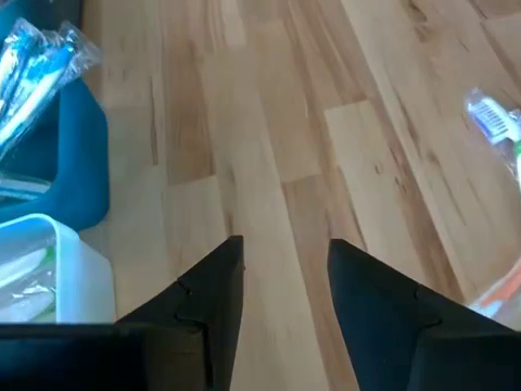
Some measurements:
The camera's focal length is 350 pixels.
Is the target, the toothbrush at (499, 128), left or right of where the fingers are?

right

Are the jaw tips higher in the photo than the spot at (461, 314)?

yes

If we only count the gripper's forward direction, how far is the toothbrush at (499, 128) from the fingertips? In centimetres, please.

approx. 13.4 centimetres

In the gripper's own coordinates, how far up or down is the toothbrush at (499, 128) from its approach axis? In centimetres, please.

up by 2.1 centimetres

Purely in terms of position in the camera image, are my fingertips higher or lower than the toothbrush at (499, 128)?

lower

